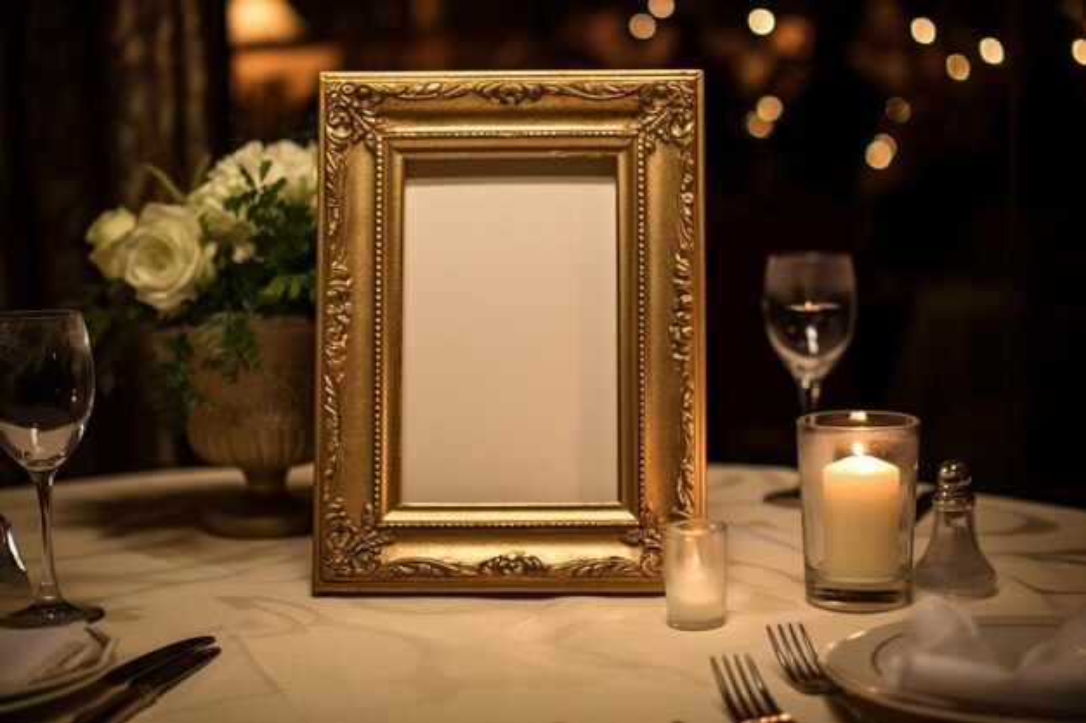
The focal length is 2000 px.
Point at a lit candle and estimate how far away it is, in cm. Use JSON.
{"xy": [861, 517], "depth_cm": 121.1}
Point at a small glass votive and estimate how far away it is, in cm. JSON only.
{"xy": [857, 507], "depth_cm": 121.4}
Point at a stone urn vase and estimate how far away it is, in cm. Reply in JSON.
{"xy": [259, 430], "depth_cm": 143.4}
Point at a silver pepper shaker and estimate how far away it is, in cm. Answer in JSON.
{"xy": [955, 540], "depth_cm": 126.6}
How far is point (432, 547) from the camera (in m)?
1.272
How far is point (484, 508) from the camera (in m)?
1.282
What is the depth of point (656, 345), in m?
1.277
